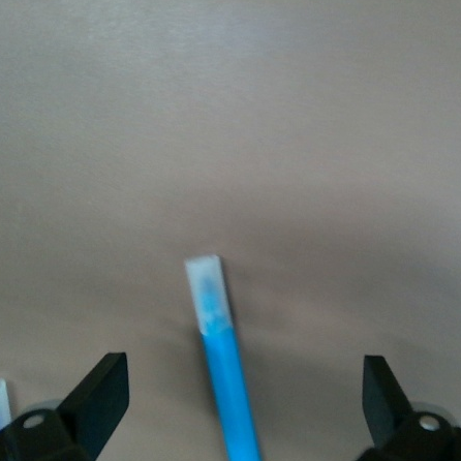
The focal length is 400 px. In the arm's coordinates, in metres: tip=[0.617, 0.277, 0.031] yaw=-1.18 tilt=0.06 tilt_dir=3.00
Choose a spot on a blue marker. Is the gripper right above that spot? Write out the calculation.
Blue marker: pixel (224, 378)
Where the gripper would land: (255, 329)
Gap right in the image: about -0.015 m
Gap up in the image: about -0.022 m
Image right, in the arm's axes = (cos(yaw), sin(yaw)) = (cos(-1.18), sin(-1.18)) = (0.381, -0.925)
Image up, in the arm's axes = (-sin(yaw), cos(yaw)) = (0.925, 0.381)
Move = gap right * image right + gap up * image up = -0.015 * (0.381, -0.925) + (-0.022) * (0.925, 0.381) = (-0.026, 0.005) m
Goal = tip + move = (0.617, 0.277) + (-0.026, 0.005) = (0.591, 0.282) m
Distance to move = sqrt((-0.026)^2 + 0.005^2) = 0.026 m
Lined up (within 0.02 m)? 0.026 >= 0.02, so no
